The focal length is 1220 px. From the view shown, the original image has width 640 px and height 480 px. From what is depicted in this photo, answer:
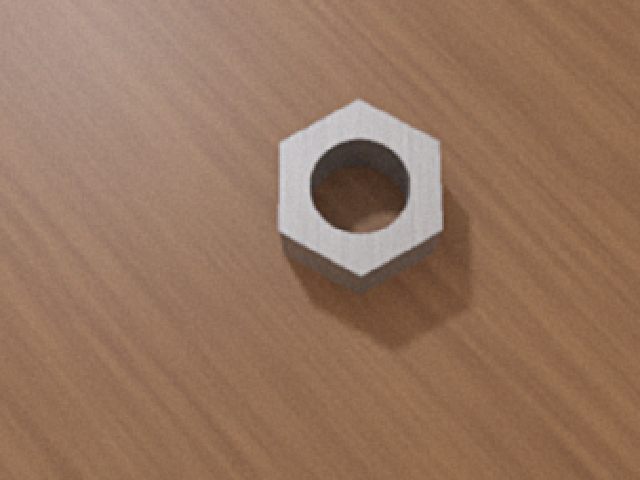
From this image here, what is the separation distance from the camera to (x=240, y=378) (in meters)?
0.300

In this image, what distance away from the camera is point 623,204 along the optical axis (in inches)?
12.22

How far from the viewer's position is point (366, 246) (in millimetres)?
287

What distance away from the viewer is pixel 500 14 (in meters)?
0.325

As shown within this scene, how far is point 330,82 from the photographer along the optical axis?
32.1 centimetres

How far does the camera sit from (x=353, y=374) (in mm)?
299

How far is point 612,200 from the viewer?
12.24 inches

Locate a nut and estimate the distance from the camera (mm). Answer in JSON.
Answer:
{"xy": [368, 149], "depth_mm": 302}

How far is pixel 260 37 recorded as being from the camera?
0.325 metres
